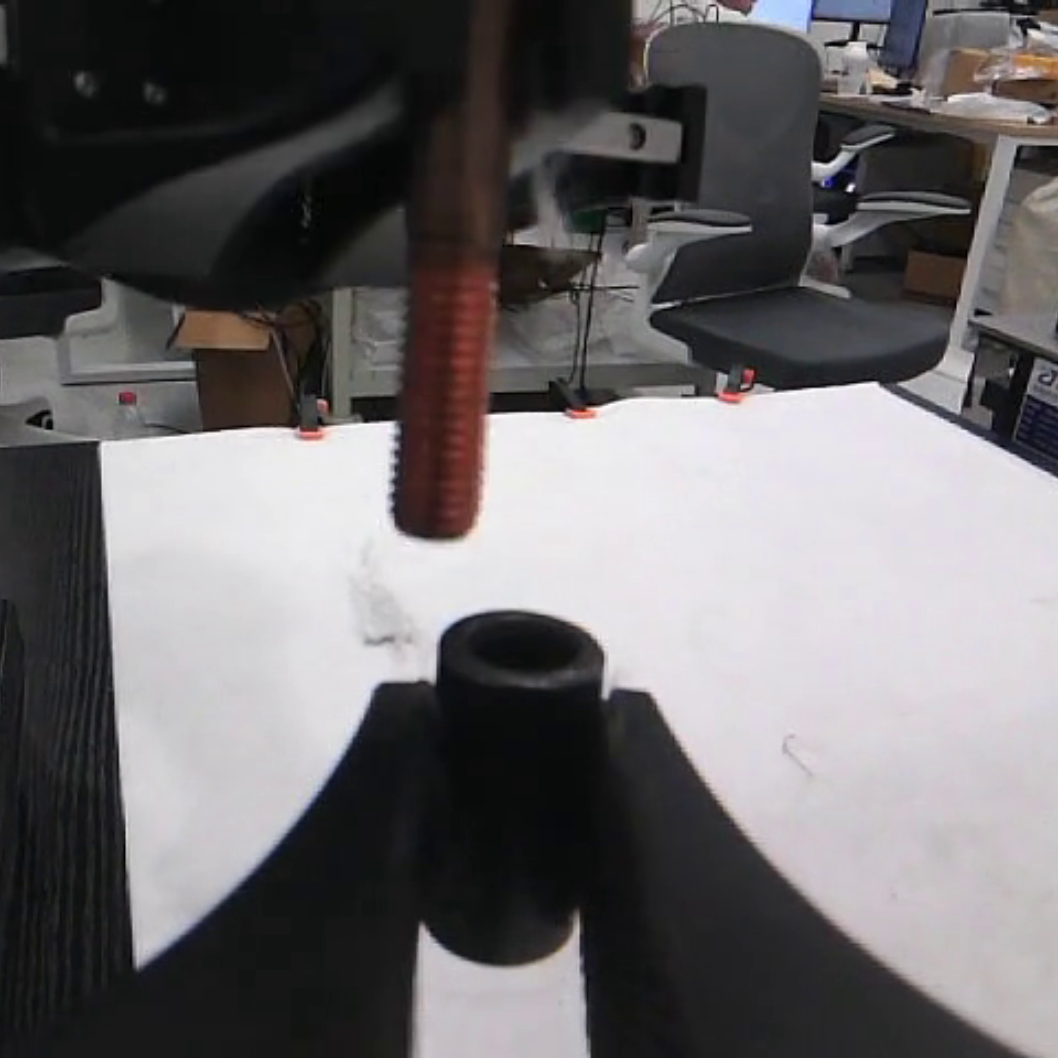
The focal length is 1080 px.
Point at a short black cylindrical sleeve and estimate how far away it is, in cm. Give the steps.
Pixel: (508, 860)
Opposite edges: (499, 966), (529, 613)
Size in pixels = √((529 - 499)² + (966 - 613)²) = 354 px
Physical size ≈ 3.7 cm
Depth = focal length × physical size / size in pixels = 1080 × 3.7 / 354 = 11.3 cm
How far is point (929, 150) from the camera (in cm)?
369.1
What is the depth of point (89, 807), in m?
0.38
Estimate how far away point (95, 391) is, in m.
2.56
